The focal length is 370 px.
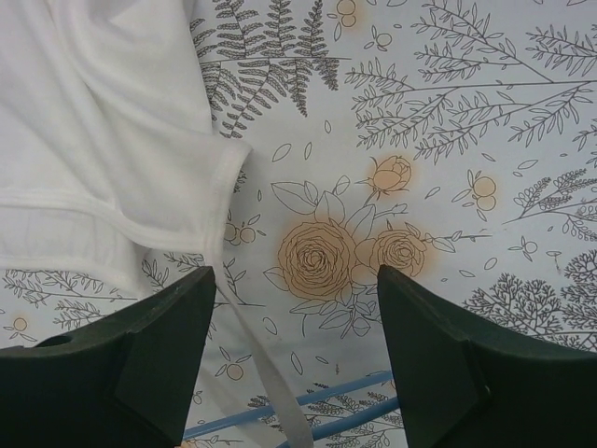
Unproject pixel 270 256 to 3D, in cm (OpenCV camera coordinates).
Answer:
(-1.5, 1.5, 19.2)

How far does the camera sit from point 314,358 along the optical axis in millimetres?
194

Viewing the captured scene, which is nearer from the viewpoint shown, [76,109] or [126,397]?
[126,397]

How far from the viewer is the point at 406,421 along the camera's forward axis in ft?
0.37

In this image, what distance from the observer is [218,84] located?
187 mm

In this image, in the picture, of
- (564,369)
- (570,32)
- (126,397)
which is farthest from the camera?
(570,32)

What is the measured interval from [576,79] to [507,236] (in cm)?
7.7

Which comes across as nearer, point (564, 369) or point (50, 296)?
point (564, 369)

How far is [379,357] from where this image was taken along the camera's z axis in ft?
0.62

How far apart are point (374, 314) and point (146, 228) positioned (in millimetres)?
125

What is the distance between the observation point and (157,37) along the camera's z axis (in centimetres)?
17.2

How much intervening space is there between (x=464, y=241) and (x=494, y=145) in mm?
48

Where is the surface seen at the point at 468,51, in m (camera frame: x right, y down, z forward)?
(0.080, -0.083, 0.171)

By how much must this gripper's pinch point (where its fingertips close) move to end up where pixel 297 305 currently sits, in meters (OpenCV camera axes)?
(0.000, 0.022, 0.043)

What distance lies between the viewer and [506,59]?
169 millimetres

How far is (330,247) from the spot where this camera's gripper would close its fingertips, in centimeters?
4.3

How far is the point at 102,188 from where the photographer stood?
7.39 inches

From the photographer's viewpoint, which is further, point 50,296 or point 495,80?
point 50,296

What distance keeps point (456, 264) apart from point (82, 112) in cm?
20.1

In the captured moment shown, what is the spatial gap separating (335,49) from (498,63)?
7.7 cm

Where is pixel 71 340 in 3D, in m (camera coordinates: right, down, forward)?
(-0.047, 0.023, 0.075)

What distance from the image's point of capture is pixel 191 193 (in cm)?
18.3

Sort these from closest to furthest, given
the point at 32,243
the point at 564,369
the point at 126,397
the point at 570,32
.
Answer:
the point at 564,369 → the point at 126,397 → the point at 570,32 → the point at 32,243

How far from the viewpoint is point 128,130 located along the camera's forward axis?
18.2 cm

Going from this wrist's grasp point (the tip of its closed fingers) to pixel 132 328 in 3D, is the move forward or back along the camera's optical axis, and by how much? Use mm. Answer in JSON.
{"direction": "back", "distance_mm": 66}

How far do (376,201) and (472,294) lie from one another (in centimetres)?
6.7

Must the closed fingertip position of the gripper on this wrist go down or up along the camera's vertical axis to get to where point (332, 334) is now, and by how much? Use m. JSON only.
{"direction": "down", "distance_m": 0.037}
